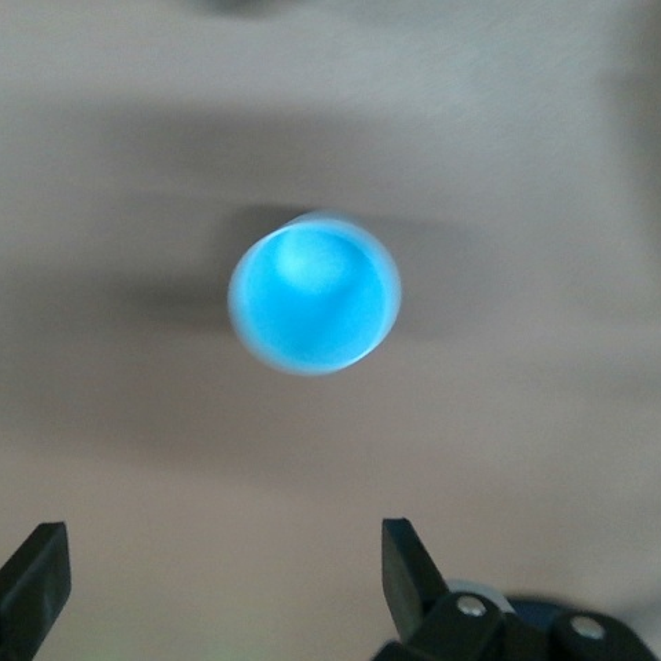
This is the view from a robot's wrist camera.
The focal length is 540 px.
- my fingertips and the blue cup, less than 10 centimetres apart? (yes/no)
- No
